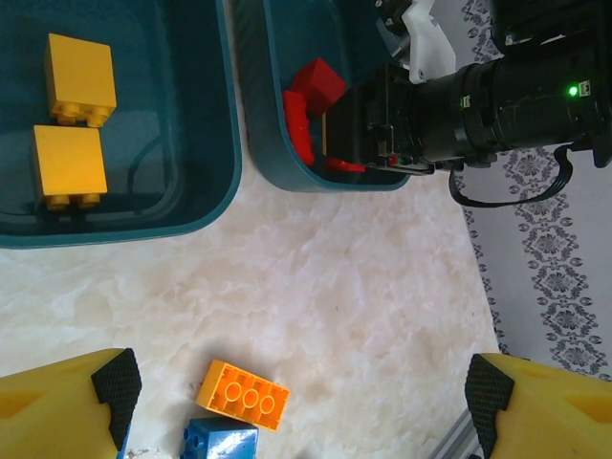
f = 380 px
Operator: How wide is the orange six-stud brick at <242, 396>, so I know how far to open the claw? Report lengths in cm. No need to be exact. Spell it out.
Robot: three centimetres
Operator: Which sits in front relative to the camera, the bench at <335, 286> or the blue brick at <222, 442>?
Robot: the blue brick
